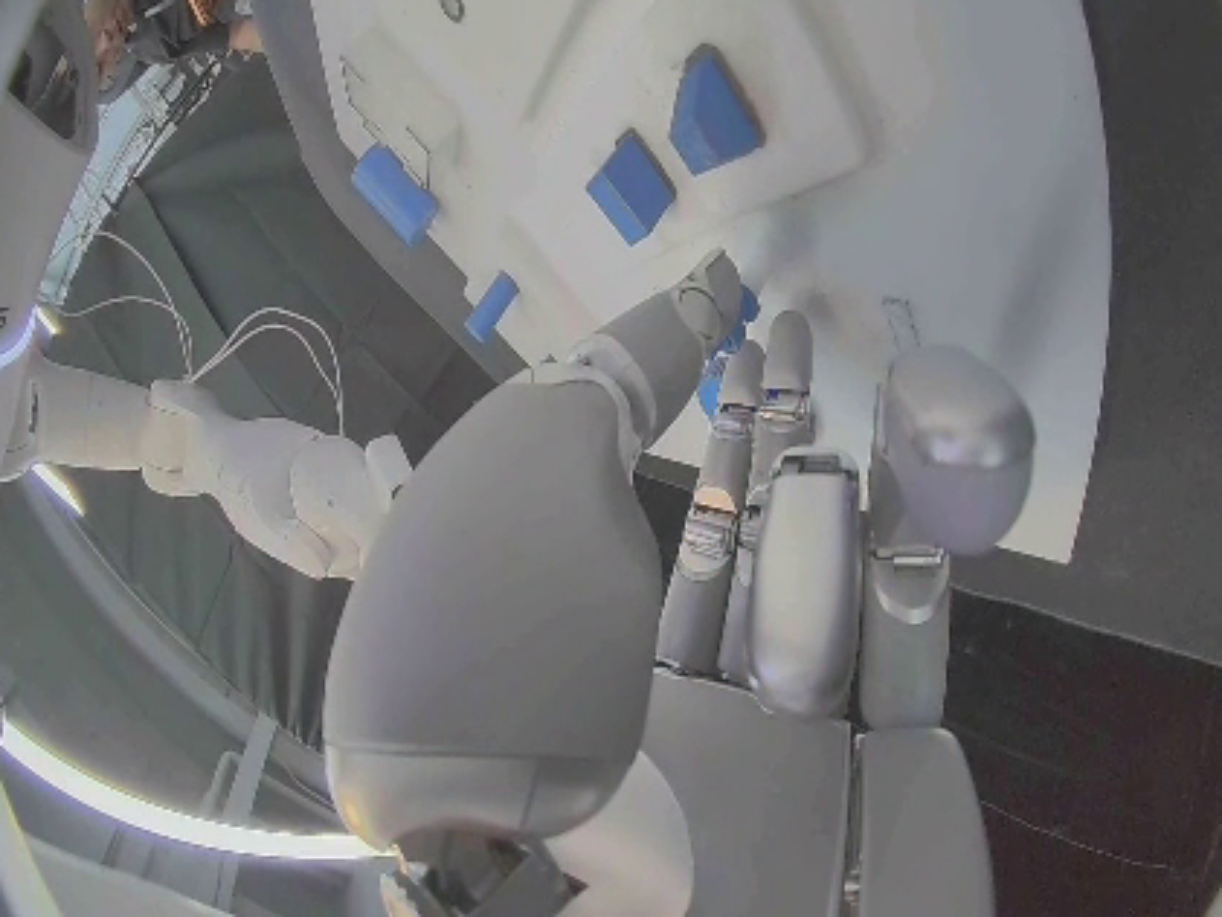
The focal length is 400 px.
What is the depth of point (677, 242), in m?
0.131
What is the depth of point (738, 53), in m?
0.070
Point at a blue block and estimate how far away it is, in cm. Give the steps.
Pixel: (634, 190)
Edge pixels: (610, 161), (657, 220)
Span in pixels = sqrt((657 - 610)**2 + (220 - 161)**2) = 75 px
True span ~ 2.0 cm
Depth = focal length * true span / span in pixels = 400 * 2.0 / 75 = 10.7 cm
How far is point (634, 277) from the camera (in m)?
0.176
